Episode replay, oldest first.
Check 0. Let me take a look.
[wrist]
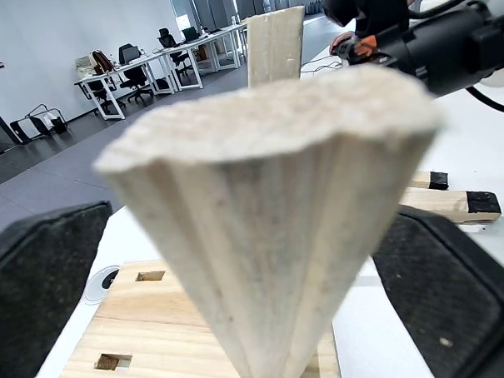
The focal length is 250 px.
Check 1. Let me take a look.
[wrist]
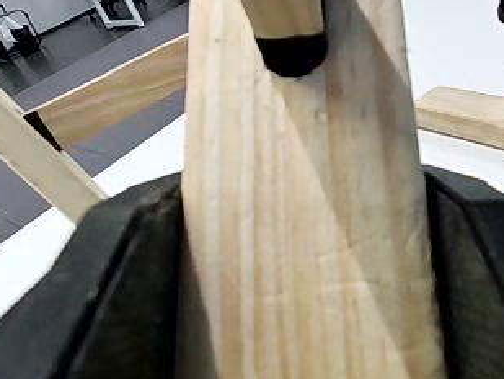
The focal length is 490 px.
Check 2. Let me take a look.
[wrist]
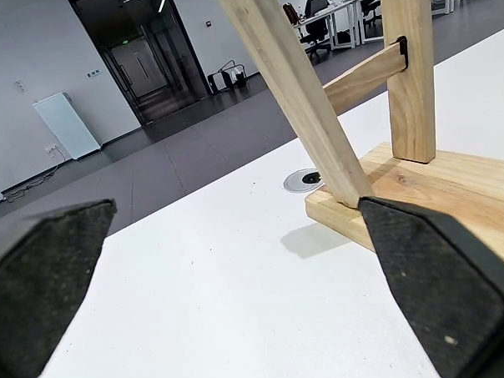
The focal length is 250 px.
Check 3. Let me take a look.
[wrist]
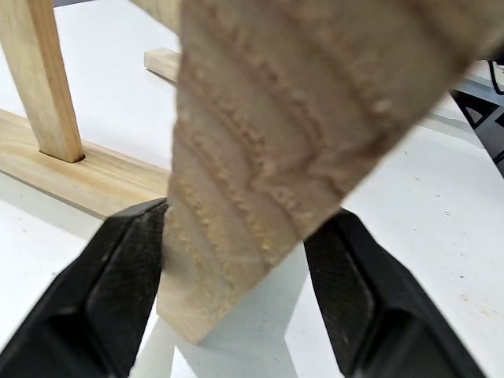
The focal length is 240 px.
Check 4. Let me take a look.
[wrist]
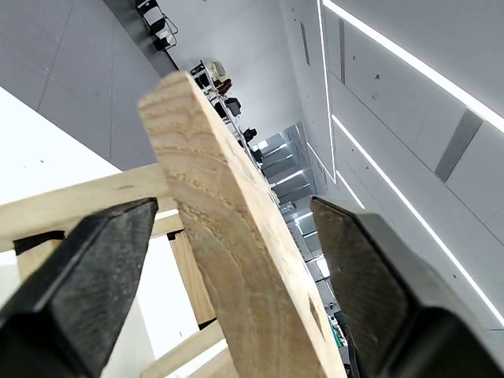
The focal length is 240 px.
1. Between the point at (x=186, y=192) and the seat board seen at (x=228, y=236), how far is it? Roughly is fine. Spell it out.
One inch
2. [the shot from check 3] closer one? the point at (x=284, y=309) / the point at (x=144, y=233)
The point at (x=144, y=233)
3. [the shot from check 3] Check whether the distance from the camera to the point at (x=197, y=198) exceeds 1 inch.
Yep
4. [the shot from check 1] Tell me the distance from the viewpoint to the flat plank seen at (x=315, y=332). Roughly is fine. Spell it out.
Three inches
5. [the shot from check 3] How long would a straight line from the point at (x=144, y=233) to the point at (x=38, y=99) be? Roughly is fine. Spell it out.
Four inches
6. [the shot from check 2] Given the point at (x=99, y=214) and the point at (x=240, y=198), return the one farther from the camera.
The point at (x=240, y=198)
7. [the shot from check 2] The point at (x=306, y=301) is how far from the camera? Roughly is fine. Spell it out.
Nine inches
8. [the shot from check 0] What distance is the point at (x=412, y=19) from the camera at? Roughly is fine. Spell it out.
Eight inches
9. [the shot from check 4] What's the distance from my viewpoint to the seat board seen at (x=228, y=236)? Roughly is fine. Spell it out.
Three inches
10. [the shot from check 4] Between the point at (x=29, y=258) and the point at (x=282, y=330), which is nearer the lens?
The point at (x=282, y=330)
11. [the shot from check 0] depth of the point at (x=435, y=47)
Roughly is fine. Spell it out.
Seven inches
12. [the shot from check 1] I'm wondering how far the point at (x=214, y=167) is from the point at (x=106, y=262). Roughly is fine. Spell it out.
One inch
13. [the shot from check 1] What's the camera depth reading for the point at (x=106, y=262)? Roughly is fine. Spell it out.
Three inches
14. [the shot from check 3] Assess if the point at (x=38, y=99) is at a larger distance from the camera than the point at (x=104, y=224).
Yep
